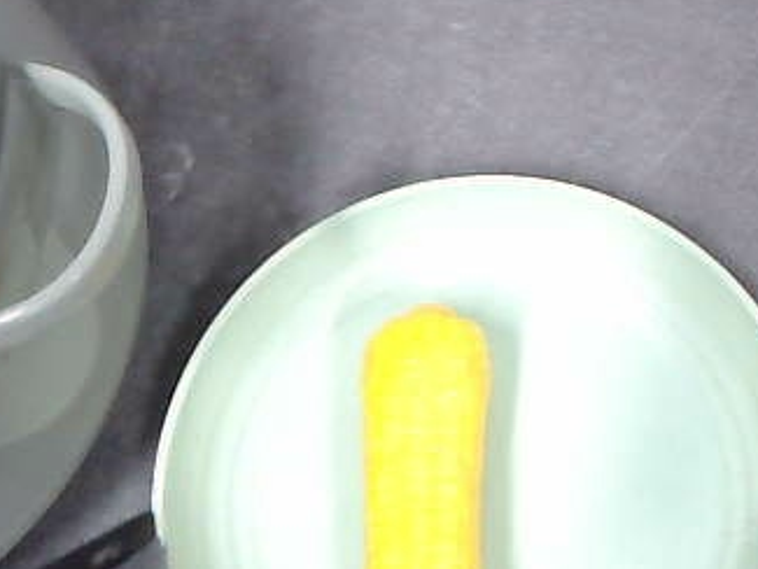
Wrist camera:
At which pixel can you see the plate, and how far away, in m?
[691, 437], 0.339 metres
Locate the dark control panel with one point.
Not in view
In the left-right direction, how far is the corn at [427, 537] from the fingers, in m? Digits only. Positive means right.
-0.013
